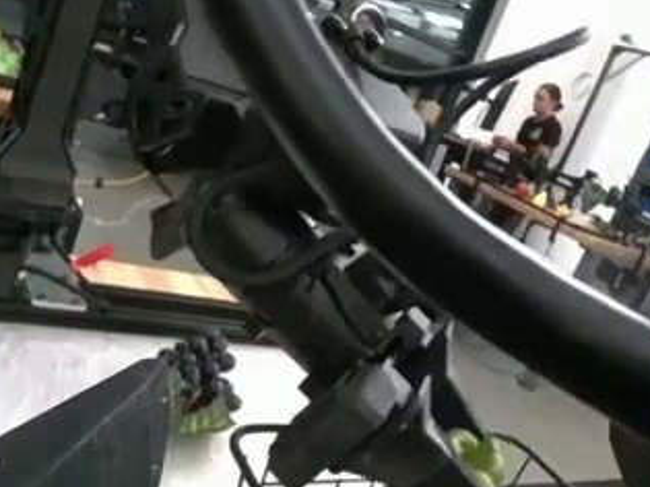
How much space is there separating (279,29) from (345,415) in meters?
0.213

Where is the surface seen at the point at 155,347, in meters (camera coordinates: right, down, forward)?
(-0.168, 0.104, 0.660)

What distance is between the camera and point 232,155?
0.314 meters

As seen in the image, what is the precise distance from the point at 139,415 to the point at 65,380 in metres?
0.509

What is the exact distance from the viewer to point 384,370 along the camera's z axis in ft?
0.935

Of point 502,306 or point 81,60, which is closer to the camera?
point 502,306

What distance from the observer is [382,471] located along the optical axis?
297 mm

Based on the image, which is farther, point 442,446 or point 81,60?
point 81,60

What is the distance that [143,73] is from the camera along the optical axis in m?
0.355

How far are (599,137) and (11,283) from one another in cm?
429.1

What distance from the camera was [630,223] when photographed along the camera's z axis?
385.0 cm

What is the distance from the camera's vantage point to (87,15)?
1.631ft

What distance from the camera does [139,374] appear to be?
0.097m

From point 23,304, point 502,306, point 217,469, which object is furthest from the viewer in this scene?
point 23,304

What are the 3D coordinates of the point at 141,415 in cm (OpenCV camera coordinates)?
(-2.5, 2.4, 9.0)

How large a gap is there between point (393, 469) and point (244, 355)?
17.21 inches

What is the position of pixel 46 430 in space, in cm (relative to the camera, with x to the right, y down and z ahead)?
(-3.3, 2.2, 7.8)

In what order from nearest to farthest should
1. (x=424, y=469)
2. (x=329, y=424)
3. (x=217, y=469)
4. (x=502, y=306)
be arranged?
(x=502, y=306) < (x=329, y=424) < (x=424, y=469) < (x=217, y=469)

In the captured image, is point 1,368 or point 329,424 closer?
point 329,424

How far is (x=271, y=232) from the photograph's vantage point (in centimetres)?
30.0

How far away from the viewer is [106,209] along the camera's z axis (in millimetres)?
3500

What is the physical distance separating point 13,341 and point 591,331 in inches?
24.12

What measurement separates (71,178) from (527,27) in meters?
4.700
